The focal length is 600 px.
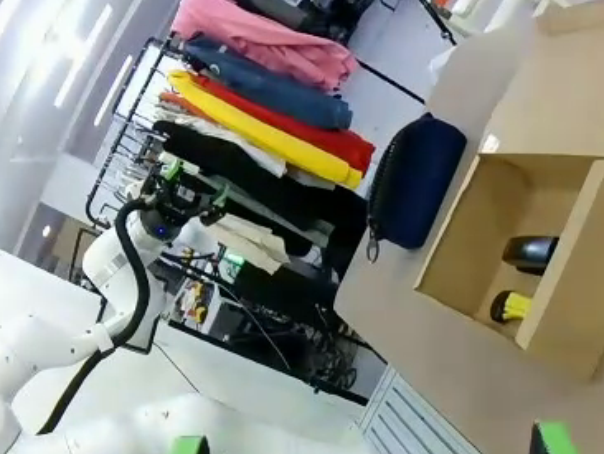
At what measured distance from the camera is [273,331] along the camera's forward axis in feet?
11.558

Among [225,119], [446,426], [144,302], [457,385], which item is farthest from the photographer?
[225,119]

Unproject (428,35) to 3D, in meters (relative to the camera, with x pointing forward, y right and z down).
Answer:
(4.272, 0.921, -1.449)

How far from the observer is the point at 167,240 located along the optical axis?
3.543ft

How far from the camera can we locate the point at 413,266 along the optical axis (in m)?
0.908

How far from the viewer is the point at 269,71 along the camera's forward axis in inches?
83.37

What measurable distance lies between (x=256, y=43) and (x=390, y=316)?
1.511 meters

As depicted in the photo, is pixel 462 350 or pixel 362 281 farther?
pixel 362 281

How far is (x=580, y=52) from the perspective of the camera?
0.575 m

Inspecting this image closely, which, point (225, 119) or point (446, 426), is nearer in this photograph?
point (446, 426)

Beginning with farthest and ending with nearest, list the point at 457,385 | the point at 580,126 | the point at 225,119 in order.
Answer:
1. the point at 225,119
2. the point at 457,385
3. the point at 580,126

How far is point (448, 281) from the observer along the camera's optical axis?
2.232ft

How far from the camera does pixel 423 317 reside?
81.0 centimetres

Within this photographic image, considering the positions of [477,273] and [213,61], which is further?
[213,61]

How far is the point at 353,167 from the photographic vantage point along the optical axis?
2.086m

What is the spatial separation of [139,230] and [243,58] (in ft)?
4.157

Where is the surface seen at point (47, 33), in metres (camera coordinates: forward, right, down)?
(3.956, -1.872, -1.418)

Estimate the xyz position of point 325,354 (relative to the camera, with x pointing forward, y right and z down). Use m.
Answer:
(3.535, 0.138, 0.762)

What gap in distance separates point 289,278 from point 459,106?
2.103 m

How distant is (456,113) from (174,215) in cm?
52.1

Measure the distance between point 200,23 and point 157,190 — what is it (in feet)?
4.279

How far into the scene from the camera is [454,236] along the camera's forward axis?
2.213ft

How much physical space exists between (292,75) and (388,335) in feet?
4.950
